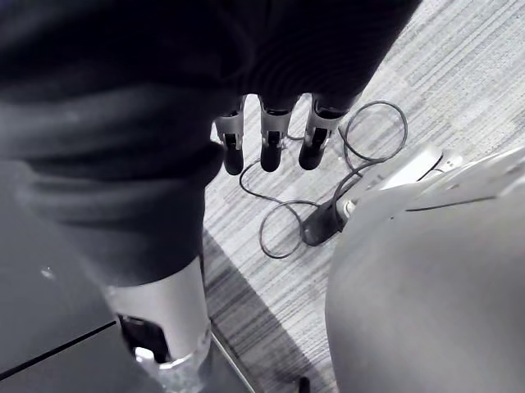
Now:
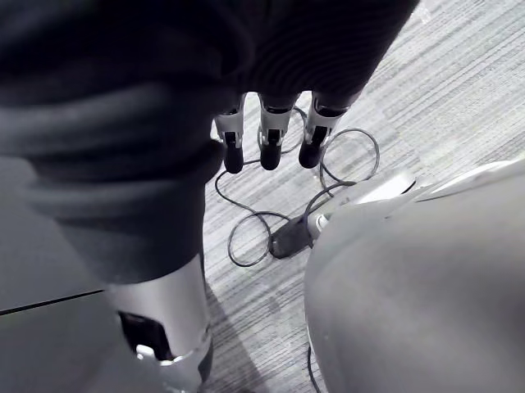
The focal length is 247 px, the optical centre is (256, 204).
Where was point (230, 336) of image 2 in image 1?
[274, 326]
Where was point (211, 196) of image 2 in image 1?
[235, 192]
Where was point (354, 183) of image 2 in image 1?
[383, 160]
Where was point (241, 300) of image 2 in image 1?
[280, 290]
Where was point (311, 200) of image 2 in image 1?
[339, 182]
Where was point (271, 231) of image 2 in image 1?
[302, 219]
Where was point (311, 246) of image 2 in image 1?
[341, 232]
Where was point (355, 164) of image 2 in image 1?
[382, 138]
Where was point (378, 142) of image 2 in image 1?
[404, 112]
